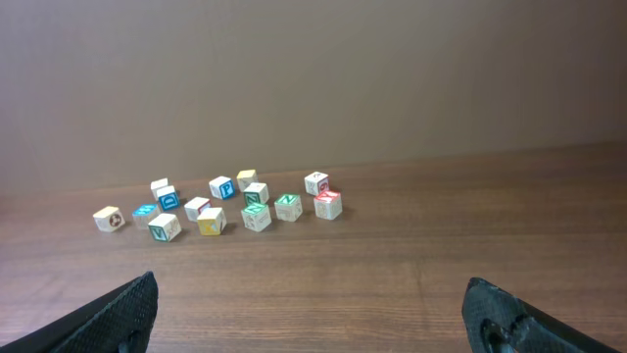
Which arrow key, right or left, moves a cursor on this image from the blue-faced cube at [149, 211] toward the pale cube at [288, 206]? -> right
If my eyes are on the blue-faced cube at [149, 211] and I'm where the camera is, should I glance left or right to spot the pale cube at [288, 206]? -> right
